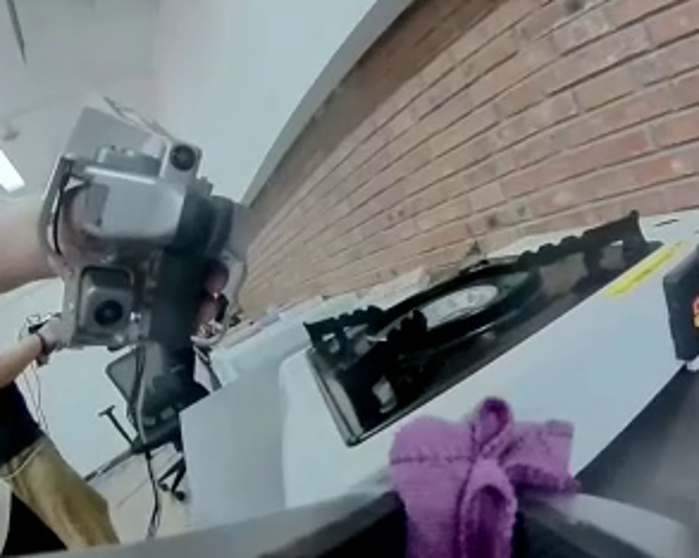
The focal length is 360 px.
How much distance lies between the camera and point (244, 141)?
5.599ft

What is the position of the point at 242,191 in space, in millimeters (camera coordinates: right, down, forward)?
(-585, -466, 1983)

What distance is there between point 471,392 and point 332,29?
1.067 meters

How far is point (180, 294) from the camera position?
20.0 centimetres

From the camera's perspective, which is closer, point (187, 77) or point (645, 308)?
point (645, 308)

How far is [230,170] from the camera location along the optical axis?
2037 millimetres

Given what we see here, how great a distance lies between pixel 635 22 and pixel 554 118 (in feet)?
0.808

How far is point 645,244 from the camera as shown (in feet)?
0.565

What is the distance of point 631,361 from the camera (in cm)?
12.7

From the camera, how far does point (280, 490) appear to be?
279mm

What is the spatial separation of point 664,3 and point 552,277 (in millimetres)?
633

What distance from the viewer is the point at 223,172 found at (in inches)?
85.04

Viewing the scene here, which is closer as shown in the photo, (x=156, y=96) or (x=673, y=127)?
(x=673, y=127)

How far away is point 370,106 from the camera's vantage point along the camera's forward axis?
1.103 m

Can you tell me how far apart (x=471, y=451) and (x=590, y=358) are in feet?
0.242

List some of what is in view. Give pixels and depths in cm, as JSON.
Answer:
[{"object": "stove", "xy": [509, 332], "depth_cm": 15.9}, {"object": "cloth", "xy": [485, 449], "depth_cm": 9.2}]

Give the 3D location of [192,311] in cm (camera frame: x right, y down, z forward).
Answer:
(-8.8, 1.7, 20.3)

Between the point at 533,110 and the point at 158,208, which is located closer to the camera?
the point at 158,208
